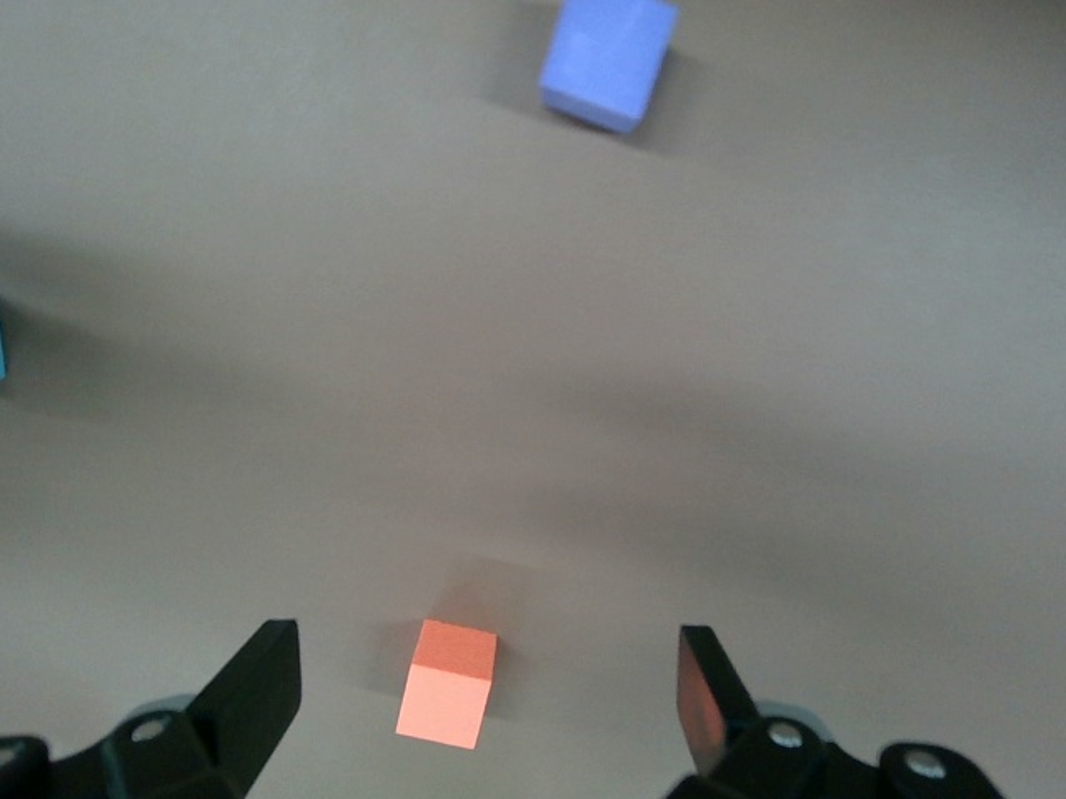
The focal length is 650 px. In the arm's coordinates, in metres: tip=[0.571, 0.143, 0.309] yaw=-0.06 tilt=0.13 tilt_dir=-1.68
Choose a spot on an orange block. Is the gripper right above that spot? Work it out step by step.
Orange block: at (450, 678)
Where the gripper would land: (520, 378)
Error right in the image ≈ -0.054 m
Error up in the image ≈ -0.214 m
Image right, in the arm's axes = (cos(yaw), sin(yaw)) = (cos(-0.06), sin(-0.06)) = (0.998, -0.060)
Image up, in the arm's axes = (-sin(yaw), cos(yaw)) = (0.060, 0.998)
Move = error right · image right + error up · image up = -0.054 · (0.998, -0.060) + (-0.214) · (0.060, 0.998) = (-0.067, -0.210) m
Target = tip + move = (0.571, 0.143) + (-0.067, -0.210) = (0.504, -0.067) m
Distance to move = √((-0.067)² + (-0.210)²) = 0.220 m
Lined up (within 0.02 m)? 0.220 ≥ 0.02, so no
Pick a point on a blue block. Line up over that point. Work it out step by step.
Blue block: at (608, 45)
Where the gripper would land: (520, 378)
Error right in the image ≈ 0.053 m
Error up in the image ≈ 0.203 m
Image right, in the arm's axes = (cos(yaw), sin(yaw)) = (cos(-0.06), sin(-0.06)) = (0.998, -0.060)
Image up, in the arm's axes = (-sin(yaw), cos(yaw)) = (0.060, 0.998)
Move = error right · image right + error up · image up = 0.053 · (0.998, -0.060) + 0.203 · (0.060, 0.998) = (0.065, 0.199) m
Target = tip + move = (0.571, 0.143) + (0.065, 0.199) = (0.636, 0.342) m
Distance to move = √(0.065² + 0.199²) = 0.209 m
Lined up before the move (within 0.02 m)? 0.209 ≥ 0.02, so no
